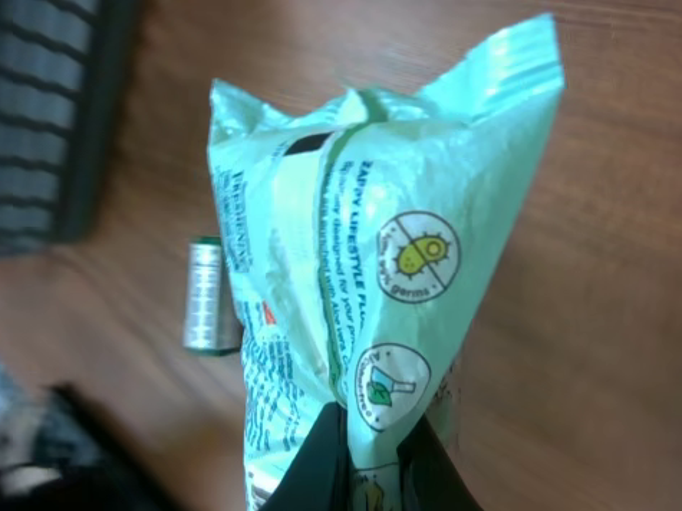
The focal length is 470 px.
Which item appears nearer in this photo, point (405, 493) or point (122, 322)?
point (405, 493)

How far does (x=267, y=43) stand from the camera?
0.38 m

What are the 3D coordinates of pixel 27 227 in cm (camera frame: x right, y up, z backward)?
(-29.7, 2.7, -46.5)

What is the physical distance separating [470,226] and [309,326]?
0.119 ft

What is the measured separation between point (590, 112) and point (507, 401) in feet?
0.56

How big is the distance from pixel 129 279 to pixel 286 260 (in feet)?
1.42

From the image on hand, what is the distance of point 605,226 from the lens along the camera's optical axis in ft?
0.79

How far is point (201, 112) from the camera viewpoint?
16.65 inches

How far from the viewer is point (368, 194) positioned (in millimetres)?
74

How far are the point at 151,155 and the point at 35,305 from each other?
26.4 cm

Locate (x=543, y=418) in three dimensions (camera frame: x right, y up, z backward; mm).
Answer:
(116, -93, -258)

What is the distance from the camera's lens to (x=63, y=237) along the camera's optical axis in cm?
50.1

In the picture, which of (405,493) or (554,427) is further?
(554,427)

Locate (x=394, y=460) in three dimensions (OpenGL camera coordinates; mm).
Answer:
(9, -32, -73)

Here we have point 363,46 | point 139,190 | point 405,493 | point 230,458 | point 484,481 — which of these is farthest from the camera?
point 139,190

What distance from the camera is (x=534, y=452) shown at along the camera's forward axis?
26.0 centimetres

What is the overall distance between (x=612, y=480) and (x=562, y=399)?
47mm

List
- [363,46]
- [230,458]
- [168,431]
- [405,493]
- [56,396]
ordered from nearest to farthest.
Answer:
[405,493] < [363,46] < [230,458] < [168,431] < [56,396]

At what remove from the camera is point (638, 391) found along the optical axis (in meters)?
0.23

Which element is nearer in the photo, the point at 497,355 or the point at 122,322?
the point at 497,355

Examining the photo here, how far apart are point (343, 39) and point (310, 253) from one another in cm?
30.0

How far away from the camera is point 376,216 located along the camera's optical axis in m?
0.07

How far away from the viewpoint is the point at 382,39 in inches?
12.70
